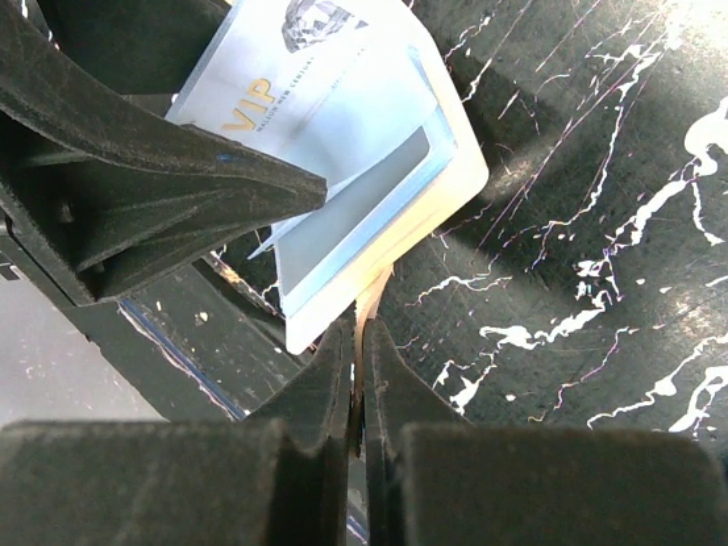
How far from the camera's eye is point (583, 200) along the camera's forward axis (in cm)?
18.5

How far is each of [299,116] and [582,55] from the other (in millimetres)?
105

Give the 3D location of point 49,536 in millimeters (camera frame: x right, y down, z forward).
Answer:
(-19, 16, 30)

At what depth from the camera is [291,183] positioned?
15.7 centimetres

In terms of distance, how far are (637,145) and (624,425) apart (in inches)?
4.33

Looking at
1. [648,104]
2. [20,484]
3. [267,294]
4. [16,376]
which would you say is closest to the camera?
[20,484]

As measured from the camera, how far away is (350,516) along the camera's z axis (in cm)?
8.2

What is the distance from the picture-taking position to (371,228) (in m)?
0.17

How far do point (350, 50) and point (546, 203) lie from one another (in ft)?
0.30

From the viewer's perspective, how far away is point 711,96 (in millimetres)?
158

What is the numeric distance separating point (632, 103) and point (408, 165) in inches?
3.08

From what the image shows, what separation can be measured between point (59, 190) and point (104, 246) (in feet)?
0.06

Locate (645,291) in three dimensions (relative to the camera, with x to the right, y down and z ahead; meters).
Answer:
(0.102, 0.007, 0.185)

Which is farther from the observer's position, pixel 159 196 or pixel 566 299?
pixel 566 299

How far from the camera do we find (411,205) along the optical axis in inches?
6.09

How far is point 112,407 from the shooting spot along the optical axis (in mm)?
376

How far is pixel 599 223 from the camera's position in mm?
185

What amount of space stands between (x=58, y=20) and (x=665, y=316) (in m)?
0.22

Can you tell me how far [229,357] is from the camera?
0.30 meters

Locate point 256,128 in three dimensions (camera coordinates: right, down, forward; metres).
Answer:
(-0.043, -0.058, 0.205)

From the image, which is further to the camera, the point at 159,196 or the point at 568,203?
the point at 568,203

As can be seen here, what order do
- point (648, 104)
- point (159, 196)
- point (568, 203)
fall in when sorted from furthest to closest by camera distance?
1. point (568, 203)
2. point (648, 104)
3. point (159, 196)

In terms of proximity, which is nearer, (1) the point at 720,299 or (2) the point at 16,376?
(1) the point at 720,299
